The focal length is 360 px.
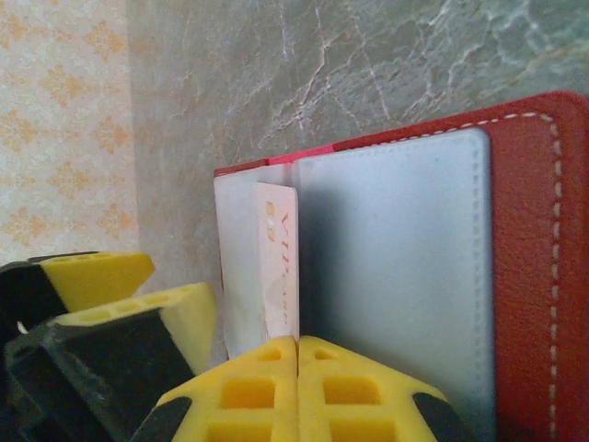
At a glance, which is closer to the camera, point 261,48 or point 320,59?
point 320,59

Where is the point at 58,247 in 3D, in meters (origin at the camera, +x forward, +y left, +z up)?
(0.567, 0.381, -0.046)

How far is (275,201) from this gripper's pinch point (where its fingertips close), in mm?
43

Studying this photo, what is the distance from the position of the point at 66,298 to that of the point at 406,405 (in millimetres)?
223

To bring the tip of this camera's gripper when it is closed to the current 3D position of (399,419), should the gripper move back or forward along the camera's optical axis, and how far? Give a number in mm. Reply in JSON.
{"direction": "back", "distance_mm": 36}

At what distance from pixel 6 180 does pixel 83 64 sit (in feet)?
0.678

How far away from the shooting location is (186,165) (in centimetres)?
26.7

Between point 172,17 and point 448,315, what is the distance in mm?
299

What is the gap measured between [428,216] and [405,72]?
0.034 metres

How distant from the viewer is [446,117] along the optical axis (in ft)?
0.230

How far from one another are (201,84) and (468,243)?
200 mm

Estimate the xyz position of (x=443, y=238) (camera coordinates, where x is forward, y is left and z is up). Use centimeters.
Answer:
(6.5, -2.6, -0.4)

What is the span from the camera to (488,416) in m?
0.061

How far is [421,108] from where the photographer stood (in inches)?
3.01

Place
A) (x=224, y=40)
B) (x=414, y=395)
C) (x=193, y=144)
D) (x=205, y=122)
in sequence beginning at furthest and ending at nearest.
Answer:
(x=193, y=144) → (x=205, y=122) → (x=224, y=40) → (x=414, y=395)

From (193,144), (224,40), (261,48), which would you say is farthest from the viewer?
(193,144)

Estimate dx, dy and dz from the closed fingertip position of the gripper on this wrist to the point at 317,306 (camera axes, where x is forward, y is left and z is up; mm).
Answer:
(14, -5, 9)

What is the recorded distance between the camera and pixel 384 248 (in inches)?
3.11

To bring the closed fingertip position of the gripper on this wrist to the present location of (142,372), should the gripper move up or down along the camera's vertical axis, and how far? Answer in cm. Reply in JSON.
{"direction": "down", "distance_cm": 2.1}

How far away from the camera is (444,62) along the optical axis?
0.232 ft

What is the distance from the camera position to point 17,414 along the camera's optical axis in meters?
0.124

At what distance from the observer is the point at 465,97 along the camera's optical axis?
2.65 inches

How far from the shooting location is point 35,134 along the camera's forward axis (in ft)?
1.743

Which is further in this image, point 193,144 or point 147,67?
point 147,67

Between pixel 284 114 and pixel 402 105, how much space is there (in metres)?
0.057

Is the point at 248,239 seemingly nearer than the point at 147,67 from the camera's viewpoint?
Yes

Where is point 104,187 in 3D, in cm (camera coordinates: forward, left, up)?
(58.5, 31.7, 5.0)
